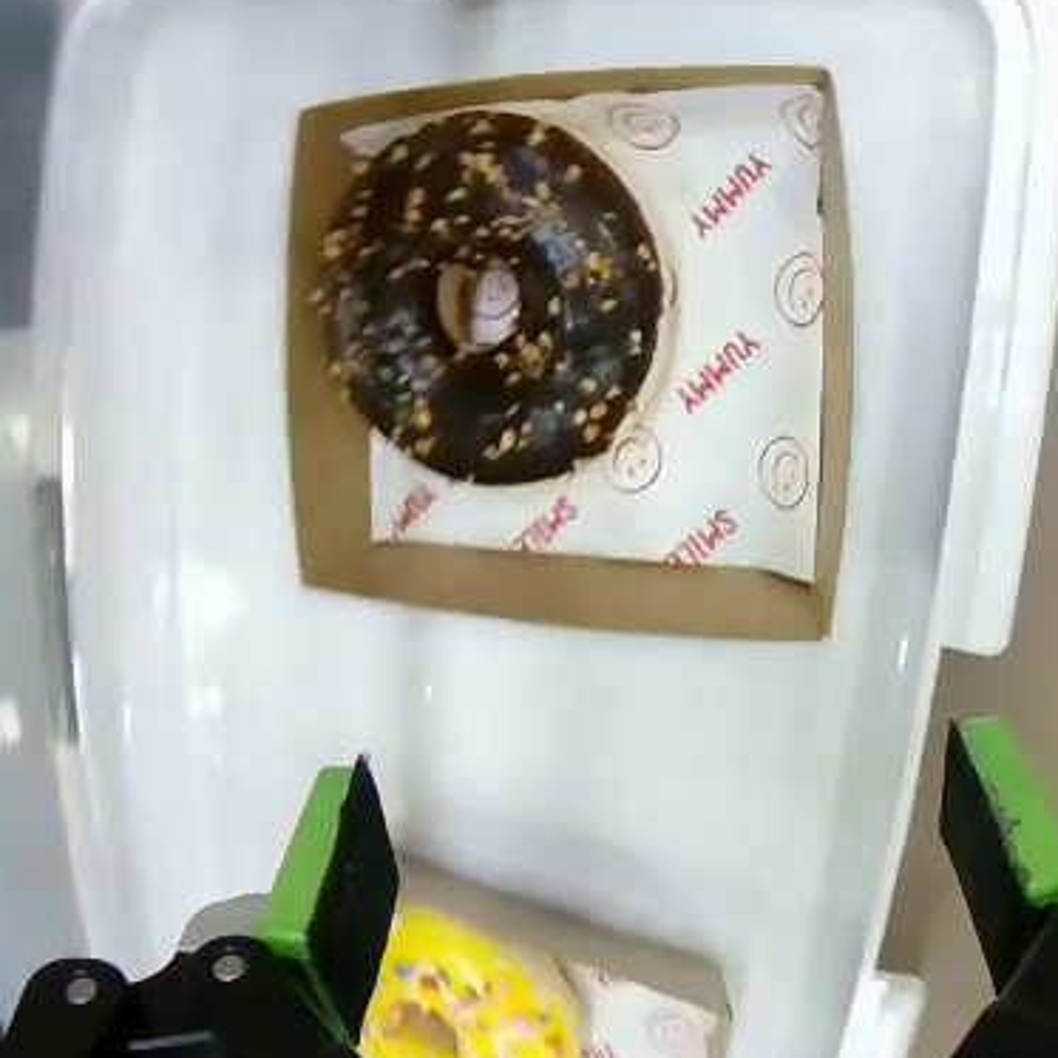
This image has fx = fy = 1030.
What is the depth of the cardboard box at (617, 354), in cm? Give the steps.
Actual span ≈ 14.6 cm
Edge pixels: (287, 354), (849, 354)
Span in pixels = 849 − 287 = 562 px
Distance from the camera = focal length × actual span ÷ span in pixels = 1030 × 14.6 ÷ 562 = 26.8 cm
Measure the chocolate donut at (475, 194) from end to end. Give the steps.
Actual span ≈ 9.0 cm
Edge pixels: (411, 455), (572, 133)
Span in pixels = √((572 − 411)² + (455 − 133)²) = 360 px
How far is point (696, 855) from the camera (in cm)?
27.9
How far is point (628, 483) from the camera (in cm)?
27.2
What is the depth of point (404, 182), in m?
0.238
